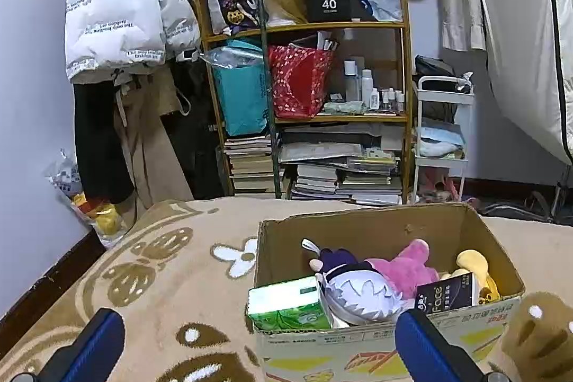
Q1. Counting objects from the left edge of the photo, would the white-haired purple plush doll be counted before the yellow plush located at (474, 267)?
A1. yes

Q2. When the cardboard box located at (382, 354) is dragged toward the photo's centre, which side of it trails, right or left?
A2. right

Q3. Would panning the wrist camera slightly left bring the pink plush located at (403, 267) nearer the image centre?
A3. no

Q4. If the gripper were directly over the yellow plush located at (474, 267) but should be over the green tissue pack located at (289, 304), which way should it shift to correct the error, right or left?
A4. left

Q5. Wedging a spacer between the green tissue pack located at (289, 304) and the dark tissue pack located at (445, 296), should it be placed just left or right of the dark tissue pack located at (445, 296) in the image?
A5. left

